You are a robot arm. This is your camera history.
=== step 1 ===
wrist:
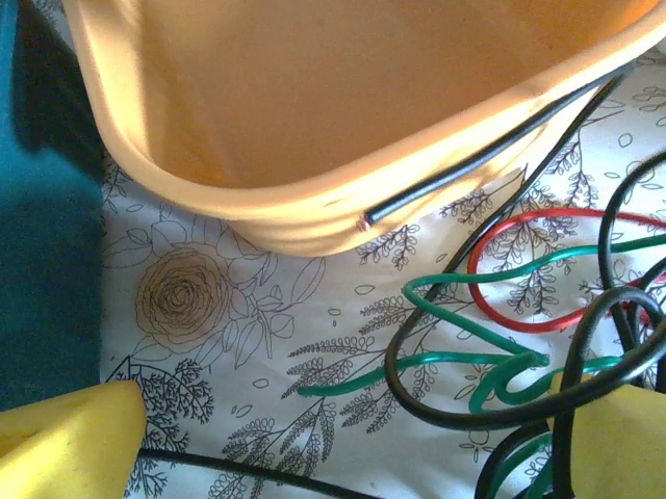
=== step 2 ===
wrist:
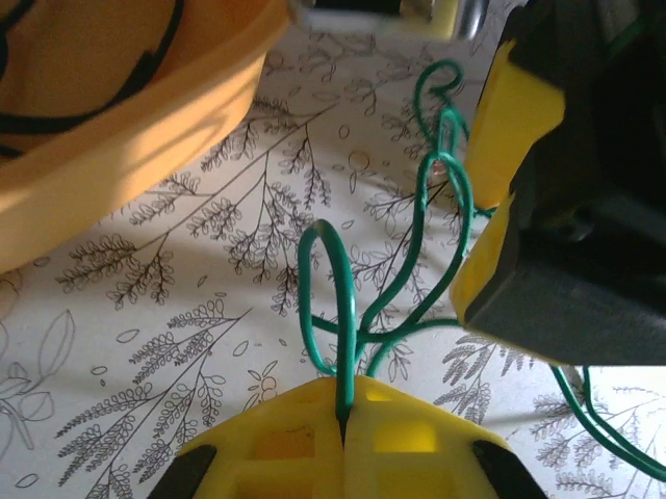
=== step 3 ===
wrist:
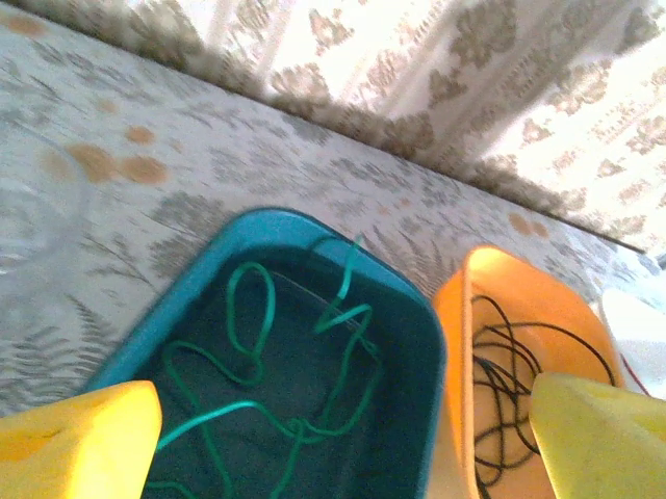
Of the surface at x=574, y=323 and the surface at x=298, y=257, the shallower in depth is the surface at x=298, y=257.
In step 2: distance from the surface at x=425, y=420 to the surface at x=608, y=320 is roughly 0.05 meters
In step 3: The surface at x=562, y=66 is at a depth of 0.43 meters.
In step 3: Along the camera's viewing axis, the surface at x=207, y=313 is 0.26 meters out.
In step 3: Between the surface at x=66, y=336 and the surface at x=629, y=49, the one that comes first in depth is the surface at x=66, y=336.
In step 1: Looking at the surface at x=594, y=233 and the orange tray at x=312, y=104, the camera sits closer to the surface at x=594, y=233.
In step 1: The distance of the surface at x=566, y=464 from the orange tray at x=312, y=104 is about 0.15 meters.
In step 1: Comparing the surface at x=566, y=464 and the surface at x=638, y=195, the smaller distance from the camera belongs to the surface at x=566, y=464.
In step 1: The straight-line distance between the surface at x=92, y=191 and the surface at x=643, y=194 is 0.21 meters.
